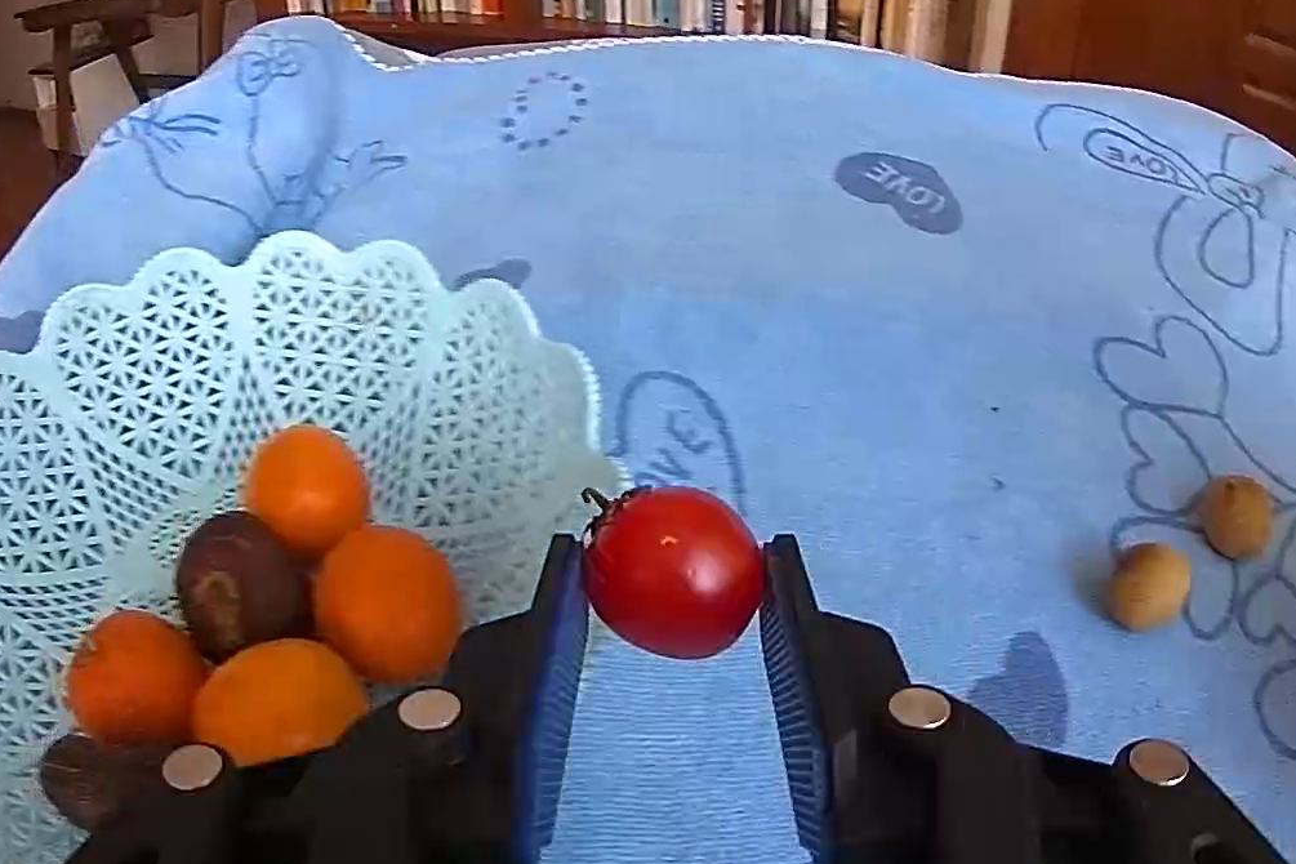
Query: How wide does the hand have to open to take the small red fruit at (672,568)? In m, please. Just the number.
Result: 0.026
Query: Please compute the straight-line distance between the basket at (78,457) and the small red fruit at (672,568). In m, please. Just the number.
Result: 0.214
